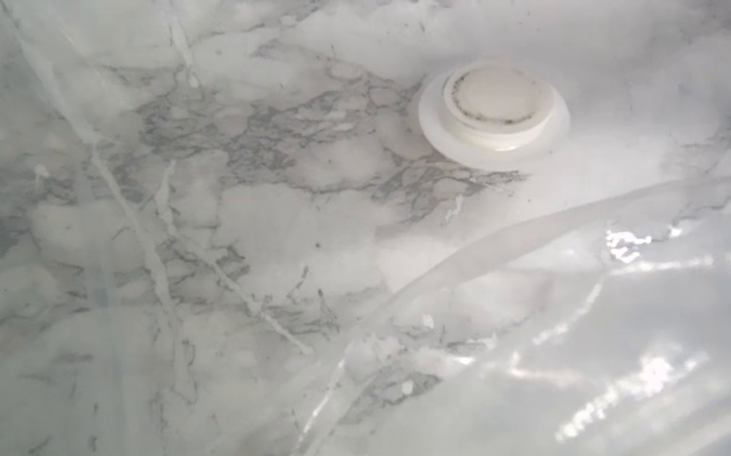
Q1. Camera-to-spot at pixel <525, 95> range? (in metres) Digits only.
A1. 0.226

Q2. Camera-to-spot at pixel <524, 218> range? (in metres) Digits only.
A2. 0.214

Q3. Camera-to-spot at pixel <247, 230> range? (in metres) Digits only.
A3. 0.177

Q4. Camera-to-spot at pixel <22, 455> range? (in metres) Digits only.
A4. 0.136

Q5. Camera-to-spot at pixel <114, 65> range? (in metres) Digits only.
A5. 0.184

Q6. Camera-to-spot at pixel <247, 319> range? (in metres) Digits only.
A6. 0.168

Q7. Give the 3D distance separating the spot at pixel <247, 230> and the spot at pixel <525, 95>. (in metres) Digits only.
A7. 0.126

